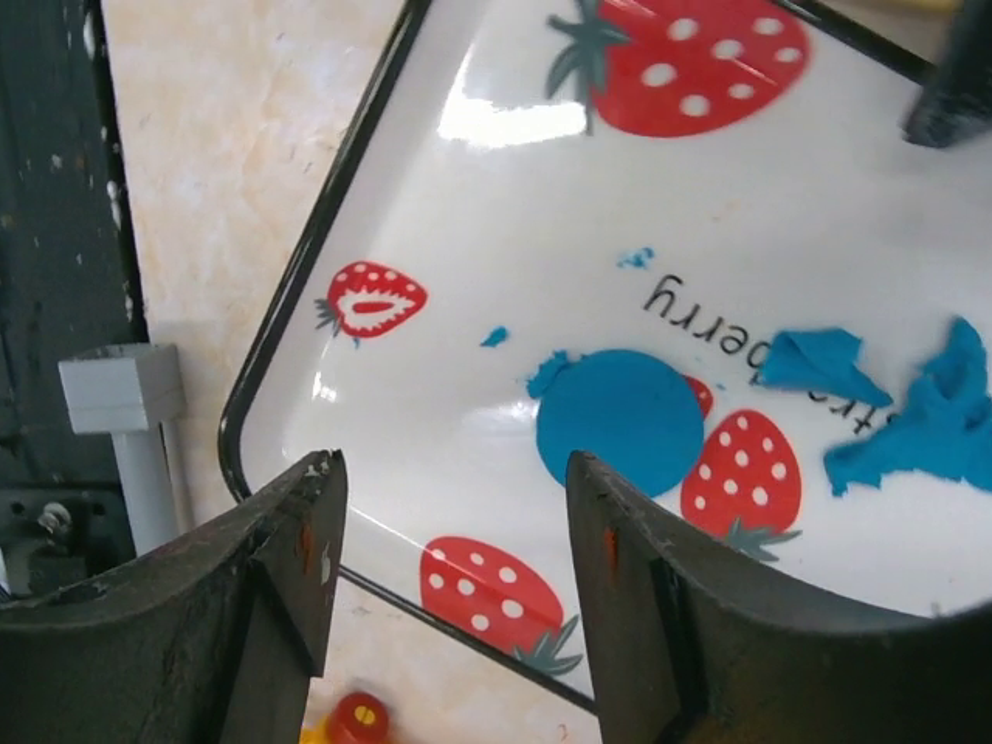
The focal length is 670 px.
**To approach the smooth round blue dumpling wrapper from its side facing away from the gripper, should you come in from the left or right, in the camera's view?
Options: left | right**
right

**To approach the smooth round blue dumpling wrapper from its side facing toward the gripper, should you come in from the right or left, in the camera's view?
Options: left | right**
left

**If the goal is to get the white strawberry tray located at x=667, y=244 nearer the photo's vertical midline, should I tap its left or right side?
Options: right | left**
right

